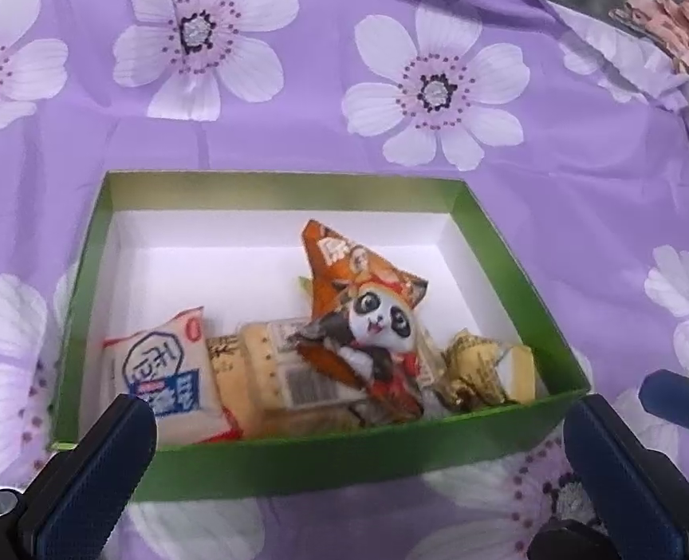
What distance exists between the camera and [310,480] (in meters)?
0.234

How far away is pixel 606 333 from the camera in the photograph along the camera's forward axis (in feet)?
1.233

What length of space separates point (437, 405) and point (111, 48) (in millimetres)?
508

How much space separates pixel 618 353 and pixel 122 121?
1.759 ft

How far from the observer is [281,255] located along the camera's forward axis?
1.227ft

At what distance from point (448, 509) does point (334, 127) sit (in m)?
0.432

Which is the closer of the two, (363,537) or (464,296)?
(363,537)

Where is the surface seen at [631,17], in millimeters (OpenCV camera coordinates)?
(504, -457, 668)

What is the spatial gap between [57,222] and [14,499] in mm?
339

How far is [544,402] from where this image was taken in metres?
0.231

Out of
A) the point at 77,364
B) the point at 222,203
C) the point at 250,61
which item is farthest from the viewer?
the point at 250,61

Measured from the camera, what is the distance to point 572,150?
0.568m

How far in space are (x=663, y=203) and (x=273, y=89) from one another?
1.824ft

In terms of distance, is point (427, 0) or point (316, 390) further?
point (427, 0)

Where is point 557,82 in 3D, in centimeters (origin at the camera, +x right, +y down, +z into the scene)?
(27.5, -25.4, 55.8)

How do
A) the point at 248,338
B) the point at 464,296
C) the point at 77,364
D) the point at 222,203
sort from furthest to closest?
the point at 464,296 → the point at 222,203 → the point at 248,338 → the point at 77,364

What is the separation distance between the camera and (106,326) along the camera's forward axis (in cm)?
29.1

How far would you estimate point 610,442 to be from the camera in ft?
0.276

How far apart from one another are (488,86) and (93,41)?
486mm

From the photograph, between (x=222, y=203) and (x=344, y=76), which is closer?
(x=222, y=203)

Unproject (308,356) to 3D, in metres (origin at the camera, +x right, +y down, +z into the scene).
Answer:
(-0.017, 0.035, 0.222)

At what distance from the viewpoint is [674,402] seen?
153 millimetres

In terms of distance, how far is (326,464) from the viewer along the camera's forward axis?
8.75 inches
